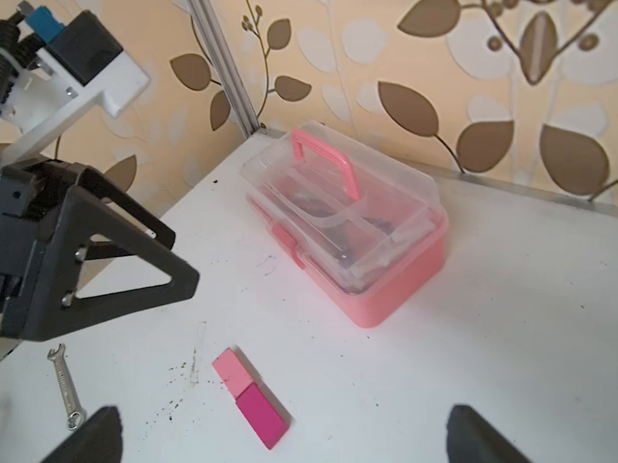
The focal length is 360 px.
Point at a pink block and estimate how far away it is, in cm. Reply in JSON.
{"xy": [269, 424], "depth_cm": 38.4}
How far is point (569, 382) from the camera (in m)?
0.329
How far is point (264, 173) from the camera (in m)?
0.502
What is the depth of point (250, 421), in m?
0.392
